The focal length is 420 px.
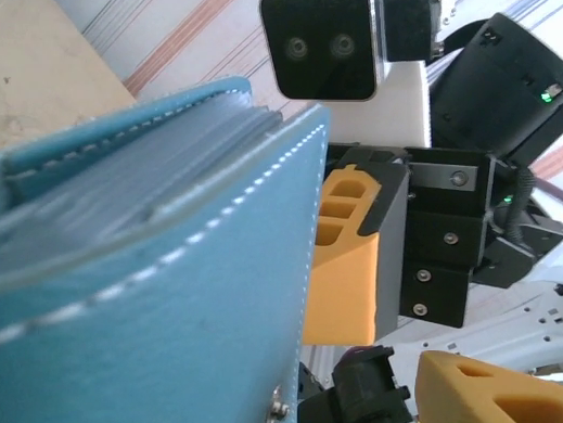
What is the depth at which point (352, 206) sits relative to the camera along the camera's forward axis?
0.429 feet

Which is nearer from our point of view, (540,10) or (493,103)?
(493,103)

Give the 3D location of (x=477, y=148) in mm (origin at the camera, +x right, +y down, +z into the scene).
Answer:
(98, -32, 211)

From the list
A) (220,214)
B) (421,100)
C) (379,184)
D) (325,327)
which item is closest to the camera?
(220,214)

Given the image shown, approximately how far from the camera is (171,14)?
2.269 feet

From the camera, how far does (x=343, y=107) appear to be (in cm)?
17.1

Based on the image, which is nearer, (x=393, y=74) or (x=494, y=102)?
(x=393, y=74)

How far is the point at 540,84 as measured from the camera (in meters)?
0.195

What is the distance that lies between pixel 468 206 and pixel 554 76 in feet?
0.285

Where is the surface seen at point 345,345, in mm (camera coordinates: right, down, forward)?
(18, 39, 121)

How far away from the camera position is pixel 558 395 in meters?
0.070

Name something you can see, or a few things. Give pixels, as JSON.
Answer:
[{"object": "card holder", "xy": [135, 330]}]

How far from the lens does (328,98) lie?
165 mm

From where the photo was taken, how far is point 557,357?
1.356 ft

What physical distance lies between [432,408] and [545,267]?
0.277 m

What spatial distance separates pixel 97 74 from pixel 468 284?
0.620m

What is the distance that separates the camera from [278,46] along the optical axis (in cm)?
16.0

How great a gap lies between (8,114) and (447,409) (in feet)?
1.615
